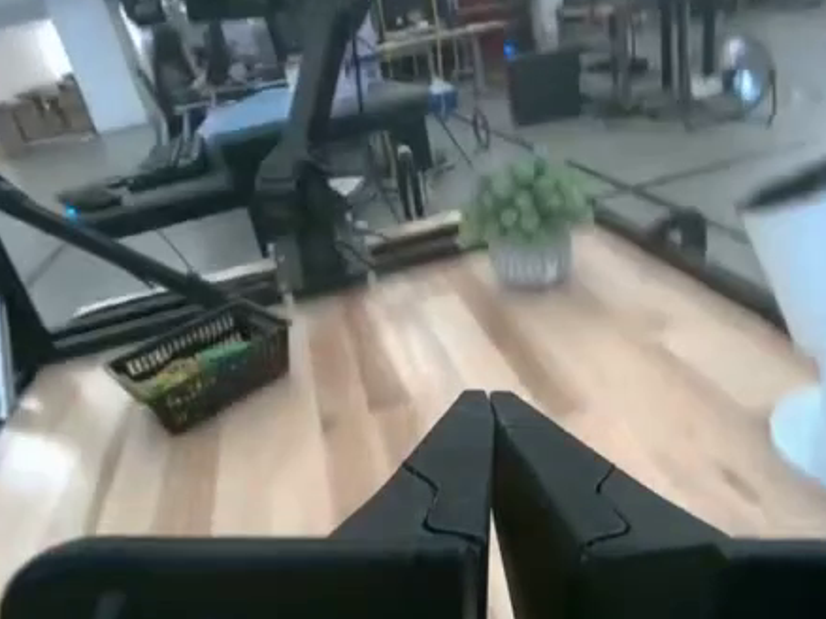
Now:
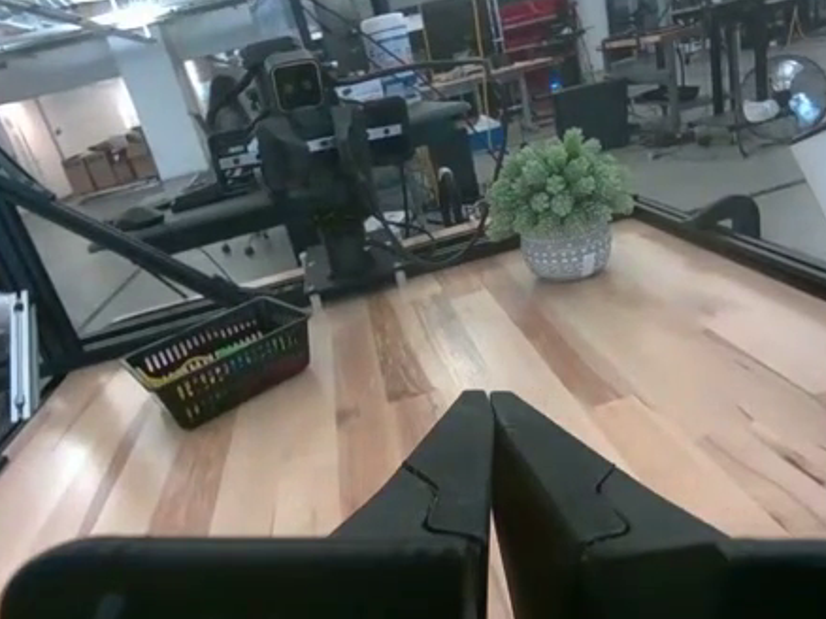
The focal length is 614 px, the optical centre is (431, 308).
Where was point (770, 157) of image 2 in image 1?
[714, 133]
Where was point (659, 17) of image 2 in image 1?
out of view
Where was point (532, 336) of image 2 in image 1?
[501, 346]
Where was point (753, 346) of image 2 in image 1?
[698, 363]
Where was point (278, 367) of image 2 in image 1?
[259, 372]
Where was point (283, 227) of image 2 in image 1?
[243, 211]
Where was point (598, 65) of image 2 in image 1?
[552, 29]
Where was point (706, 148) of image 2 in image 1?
[653, 121]
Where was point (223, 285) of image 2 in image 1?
[197, 284]
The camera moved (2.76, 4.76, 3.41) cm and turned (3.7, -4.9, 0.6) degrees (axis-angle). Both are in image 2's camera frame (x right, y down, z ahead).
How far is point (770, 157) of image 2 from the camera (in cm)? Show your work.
Match in image 1: (714, 133)
Lens distortion: small
Without the rotation = (714, 133) rotated by (-3.7, 4.9, -0.6) degrees = (773, 165)
Disparity in y = 165 - 157 = 8 px, too small to triangulate
Estimated depth: about 353.6 cm
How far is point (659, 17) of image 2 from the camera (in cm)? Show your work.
Match in image 1: out of view, so can't triangulate
Estimated depth: about 371.7 cm
